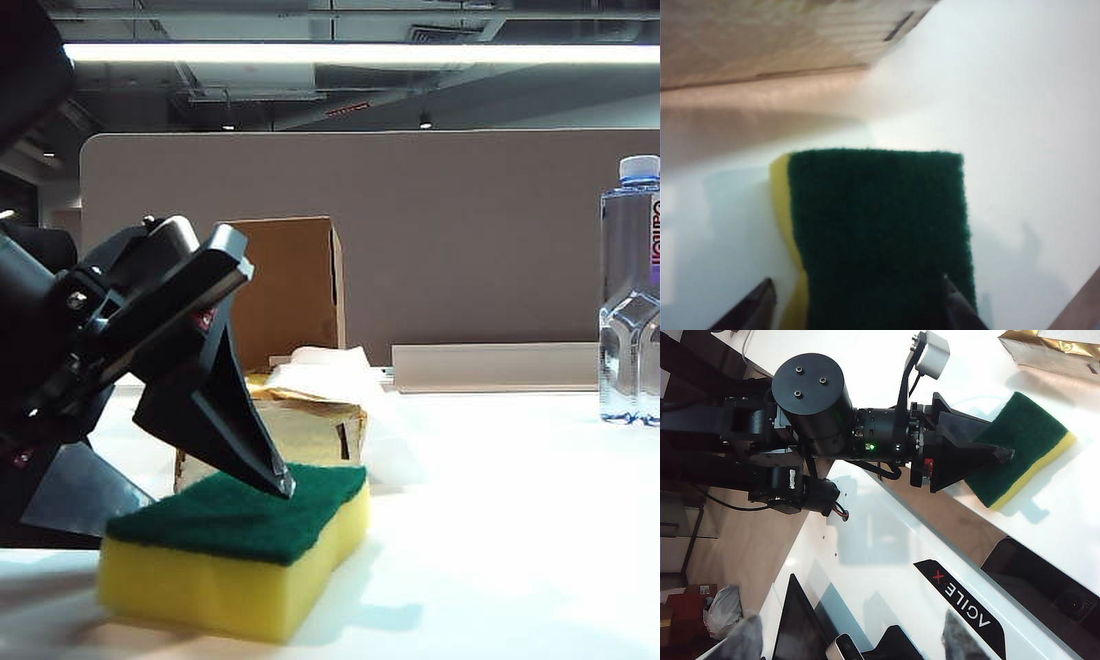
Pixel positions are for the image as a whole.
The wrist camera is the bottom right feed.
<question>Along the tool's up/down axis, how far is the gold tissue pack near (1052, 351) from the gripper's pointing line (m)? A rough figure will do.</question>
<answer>0.05 up</answer>
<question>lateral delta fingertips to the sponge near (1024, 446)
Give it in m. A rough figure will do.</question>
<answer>0.14 right</answer>
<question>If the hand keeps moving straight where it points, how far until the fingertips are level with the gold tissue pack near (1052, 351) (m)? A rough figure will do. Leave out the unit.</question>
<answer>0.24</answer>
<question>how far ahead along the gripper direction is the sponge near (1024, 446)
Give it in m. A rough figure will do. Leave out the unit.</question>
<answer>0.22</answer>
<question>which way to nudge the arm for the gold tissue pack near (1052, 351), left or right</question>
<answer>right</answer>
